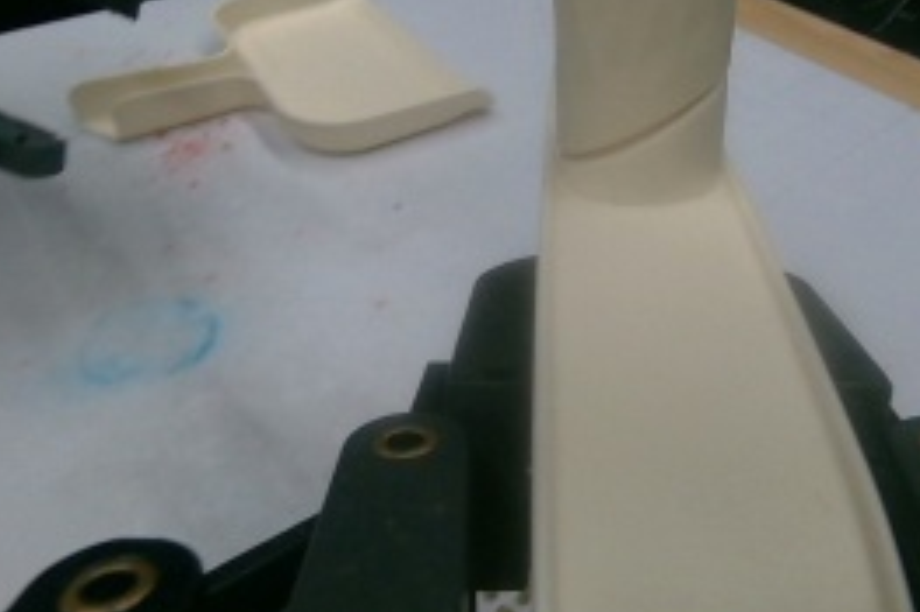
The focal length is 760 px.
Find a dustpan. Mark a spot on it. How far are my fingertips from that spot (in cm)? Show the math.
Where the fingertips would meet: pixel (632, 344), depth ~ 11.2 cm
Dustpan: pixel (323, 64), depth ~ 43.4 cm
Ahead = object depth - fingertip depth = 43.4 - 11.2 = 32.2 cm
Right of the fingertips ~ -15.1 cm
Down from the fingertips ~ -14.1 cm
Distance = sqrt(ahead**2 + right**2 + down**2) = sqrt(32.2**2 + (-15.1)**2 + (-14.1)**2) = 38.3 cm
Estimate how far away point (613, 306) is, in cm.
8.7
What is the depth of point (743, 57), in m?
0.464
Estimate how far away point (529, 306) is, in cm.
9.6
